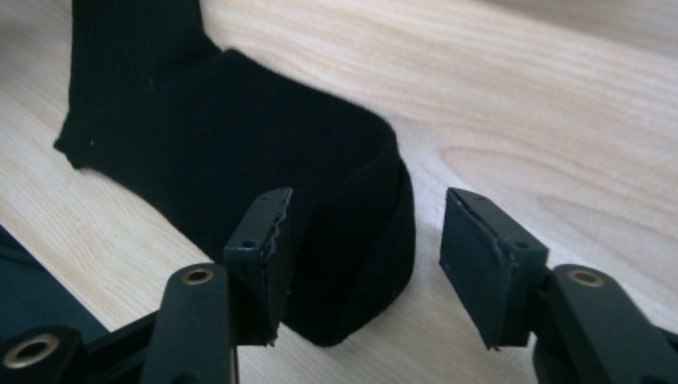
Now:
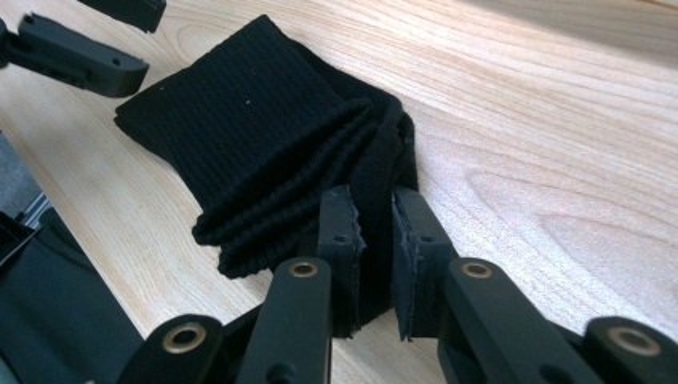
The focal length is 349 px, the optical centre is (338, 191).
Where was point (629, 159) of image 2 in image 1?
[507, 93]
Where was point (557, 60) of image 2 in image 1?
[450, 13]
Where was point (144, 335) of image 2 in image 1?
[85, 302]
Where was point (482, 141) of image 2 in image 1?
[390, 88]
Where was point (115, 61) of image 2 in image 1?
moved
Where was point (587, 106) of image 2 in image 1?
[475, 52]
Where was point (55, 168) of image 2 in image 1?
out of view
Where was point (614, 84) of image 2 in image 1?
[495, 31]
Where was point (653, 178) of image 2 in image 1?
[525, 107]
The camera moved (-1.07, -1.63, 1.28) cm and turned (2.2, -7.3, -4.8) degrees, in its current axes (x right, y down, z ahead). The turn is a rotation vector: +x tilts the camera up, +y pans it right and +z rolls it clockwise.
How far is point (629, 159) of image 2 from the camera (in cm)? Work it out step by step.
In image 1: (507, 93)
Lens distortion: small
Corrected for the turn = (507, 93) rotated by (-2.2, 7.3, 4.8) degrees = (572, 118)
Parallax in x = 572 - 629 = -57 px
Pixels from centre = 572 - 338 = 234 px
Depth = (focal length · move right - pixels from centre · move ahead) / parallax = (349 · (-1.07) - 234 · 1.28) / (-57) = (-373.43 - 299.52) / (-57) = -672.95 / (-57) = 11.8 cm
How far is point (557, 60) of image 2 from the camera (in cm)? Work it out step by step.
In image 1: (450, 13)
Lens distortion: small
Corrected for the turn = (450, 13) rotated by (-2.2, 7.3, 4.8) degrees = (514, 33)
Parallax in x = 514 - 557 = -43 px
Pixels from centre = 514 - 338 = 176 px
Depth = (focal length · move right - pixels from centre · move ahead) / parallax = (349 · (-1.07) - 176 · 1.28) / (-43) = (-373.43 - 225.28) / (-43) = -598.71 / (-43) = 13.9 cm
